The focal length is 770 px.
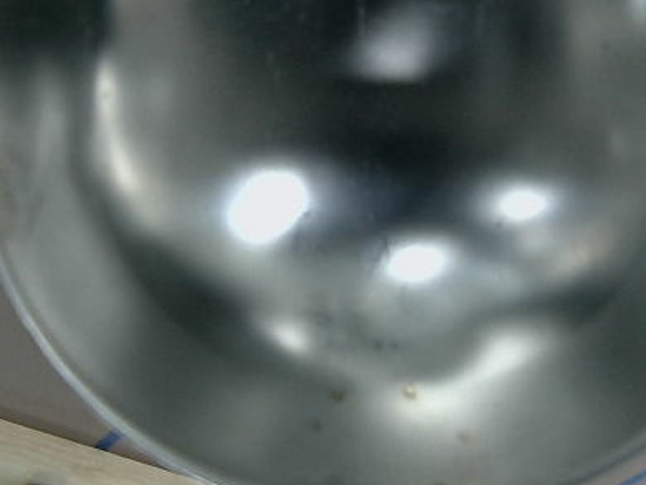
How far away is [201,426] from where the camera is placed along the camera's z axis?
0.449 ft

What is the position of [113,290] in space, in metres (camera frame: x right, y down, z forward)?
(-0.045, 0.010, 0.165)

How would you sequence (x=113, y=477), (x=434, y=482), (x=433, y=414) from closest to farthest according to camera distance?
(x=434, y=482)
(x=433, y=414)
(x=113, y=477)

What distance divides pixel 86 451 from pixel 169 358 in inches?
16.47

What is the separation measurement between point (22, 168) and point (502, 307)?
4.11 inches

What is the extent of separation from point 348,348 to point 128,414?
46 mm

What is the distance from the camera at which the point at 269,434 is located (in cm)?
14.2

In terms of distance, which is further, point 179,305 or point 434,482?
point 179,305

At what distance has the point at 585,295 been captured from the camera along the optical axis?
0.510ft

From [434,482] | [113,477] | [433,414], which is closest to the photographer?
[434,482]

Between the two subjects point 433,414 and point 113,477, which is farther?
point 113,477

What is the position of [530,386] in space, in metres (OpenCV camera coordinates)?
(0.035, 0.024, 0.133)

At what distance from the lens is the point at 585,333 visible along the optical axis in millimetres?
140

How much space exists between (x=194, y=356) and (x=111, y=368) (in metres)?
0.017

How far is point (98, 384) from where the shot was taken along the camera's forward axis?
0.512 ft

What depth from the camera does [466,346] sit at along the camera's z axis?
6.28 inches

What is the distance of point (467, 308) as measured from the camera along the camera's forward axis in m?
0.162

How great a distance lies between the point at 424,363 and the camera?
0.158 meters

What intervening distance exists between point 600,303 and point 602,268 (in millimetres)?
12

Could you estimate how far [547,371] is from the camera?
0.438 feet

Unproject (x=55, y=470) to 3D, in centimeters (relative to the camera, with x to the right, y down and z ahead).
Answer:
(-18.6, 15.9, 54.0)

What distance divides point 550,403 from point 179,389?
0.238 feet

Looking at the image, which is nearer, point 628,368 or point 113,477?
point 628,368
